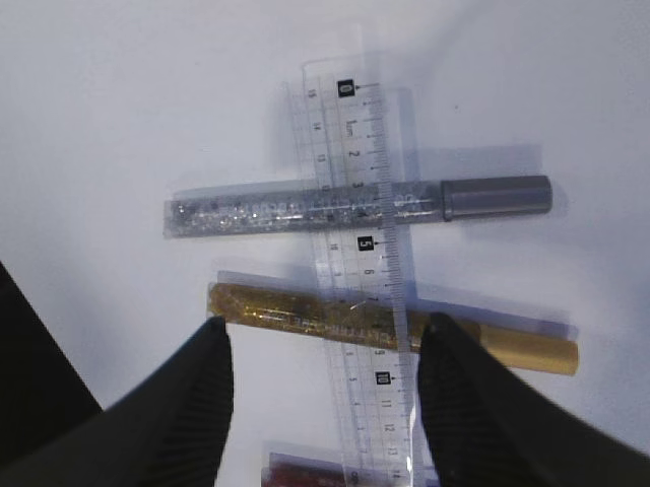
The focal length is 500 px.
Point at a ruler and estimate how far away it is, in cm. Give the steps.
Position in the image: (339, 101)
Opposite edges: (317, 280), (401, 268)
Size in the image = sqrt((401 - 317)^2 + (280 - 268)^2) = 85 px
Actual size ≈ 3.1 cm
Depth = focal length * actual size / size in the image = 500 * 3.1 / 85 = 18.2 cm
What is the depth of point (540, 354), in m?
0.171
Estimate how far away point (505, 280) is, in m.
0.176
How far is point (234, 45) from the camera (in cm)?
17.2
